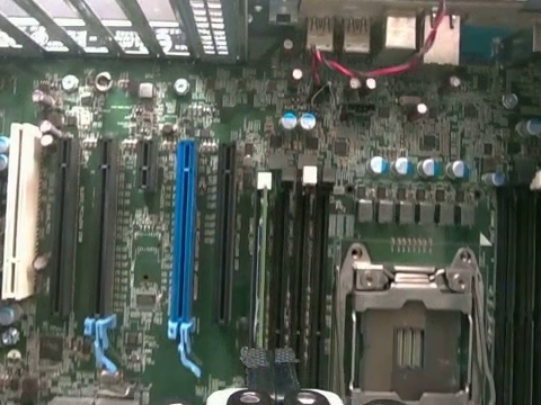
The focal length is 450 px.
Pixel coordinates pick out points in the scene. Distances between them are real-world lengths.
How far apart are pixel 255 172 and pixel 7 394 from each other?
17.1 cm

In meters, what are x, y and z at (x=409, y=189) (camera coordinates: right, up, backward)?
(0.072, 0.007, -0.233)

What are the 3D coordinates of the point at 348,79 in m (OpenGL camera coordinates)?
(0.040, 0.064, -0.230)

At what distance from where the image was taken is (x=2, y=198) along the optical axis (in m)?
0.221

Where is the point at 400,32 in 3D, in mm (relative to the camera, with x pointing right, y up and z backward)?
(60, 79, -206)

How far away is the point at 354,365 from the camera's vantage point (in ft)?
0.742

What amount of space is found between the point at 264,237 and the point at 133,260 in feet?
0.225

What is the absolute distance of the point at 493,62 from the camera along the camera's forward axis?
0.237 metres

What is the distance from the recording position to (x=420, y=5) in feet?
0.663

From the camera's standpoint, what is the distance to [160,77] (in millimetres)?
228

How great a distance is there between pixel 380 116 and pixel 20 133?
0.181 metres

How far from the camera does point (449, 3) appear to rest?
200mm

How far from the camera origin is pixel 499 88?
0.778ft

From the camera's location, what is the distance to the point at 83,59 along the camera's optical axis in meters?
0.226

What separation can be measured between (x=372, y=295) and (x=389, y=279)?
0.013 meters

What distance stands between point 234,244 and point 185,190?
1.46 inches

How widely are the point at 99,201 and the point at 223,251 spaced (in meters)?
0.068

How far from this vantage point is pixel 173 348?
0.740 feet
